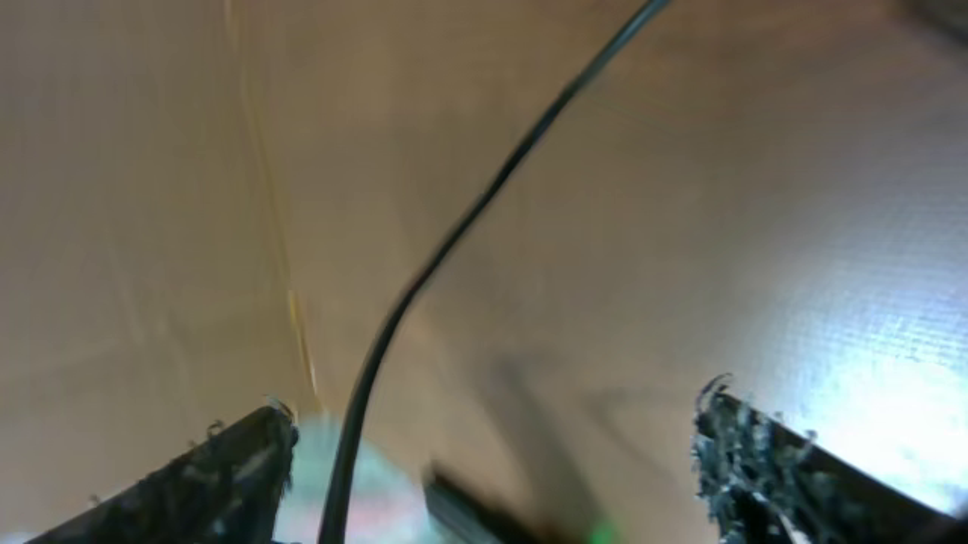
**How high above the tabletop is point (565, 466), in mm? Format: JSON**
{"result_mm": 0}

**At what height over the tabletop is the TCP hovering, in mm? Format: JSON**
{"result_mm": 199}

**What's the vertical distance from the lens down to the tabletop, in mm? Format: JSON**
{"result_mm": 248}

